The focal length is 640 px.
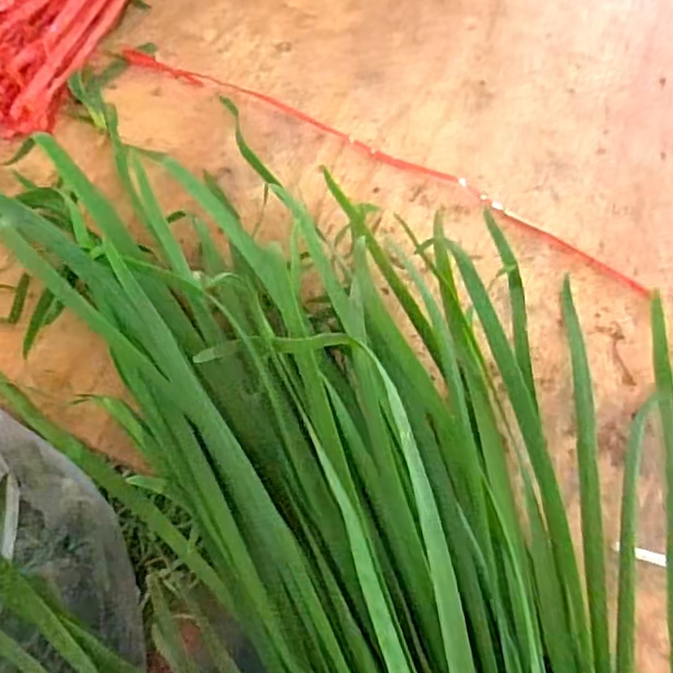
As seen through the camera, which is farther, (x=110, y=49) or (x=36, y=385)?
(x=110, y=49)

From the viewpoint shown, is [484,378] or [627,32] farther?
[627,32]

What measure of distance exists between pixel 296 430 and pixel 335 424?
0.057ft

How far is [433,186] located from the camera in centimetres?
38.5

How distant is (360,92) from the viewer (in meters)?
0.414

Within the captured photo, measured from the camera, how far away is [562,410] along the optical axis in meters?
0.325

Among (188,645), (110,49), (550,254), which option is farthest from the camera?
(110,49)

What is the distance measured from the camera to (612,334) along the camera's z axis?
351 millimetres

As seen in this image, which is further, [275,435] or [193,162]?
[193,162]

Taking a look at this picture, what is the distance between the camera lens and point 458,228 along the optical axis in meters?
0.373

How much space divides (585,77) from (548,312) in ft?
0.583

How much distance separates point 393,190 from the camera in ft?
1.251

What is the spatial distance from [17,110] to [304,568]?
292 mm

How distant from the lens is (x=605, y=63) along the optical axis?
44.8 centimetres

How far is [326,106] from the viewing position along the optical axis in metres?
0.407

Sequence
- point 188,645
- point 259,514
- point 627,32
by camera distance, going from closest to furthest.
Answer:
point 259,514
point 188,645
point 627,32

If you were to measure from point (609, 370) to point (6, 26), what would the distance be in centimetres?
36.8

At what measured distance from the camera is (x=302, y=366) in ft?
0.924

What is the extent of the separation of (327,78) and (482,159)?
0.108 meters

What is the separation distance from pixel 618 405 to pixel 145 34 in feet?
1.170

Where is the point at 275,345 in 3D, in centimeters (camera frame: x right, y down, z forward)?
(-2.7, 0.5, 28.2)

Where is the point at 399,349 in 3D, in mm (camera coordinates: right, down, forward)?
(27, 8, 292)

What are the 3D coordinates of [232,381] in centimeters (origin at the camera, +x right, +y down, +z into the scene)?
(-4.7, 2.1, 28.2)
